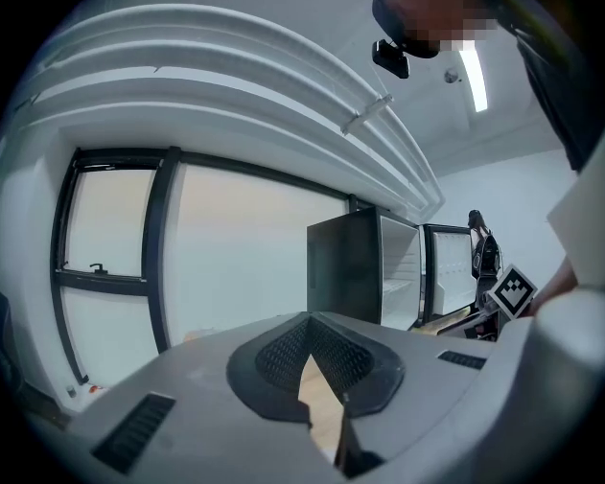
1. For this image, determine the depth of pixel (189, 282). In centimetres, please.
75.5 cm
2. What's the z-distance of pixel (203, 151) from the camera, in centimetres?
79.4 cm
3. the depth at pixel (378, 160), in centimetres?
123.7 cm
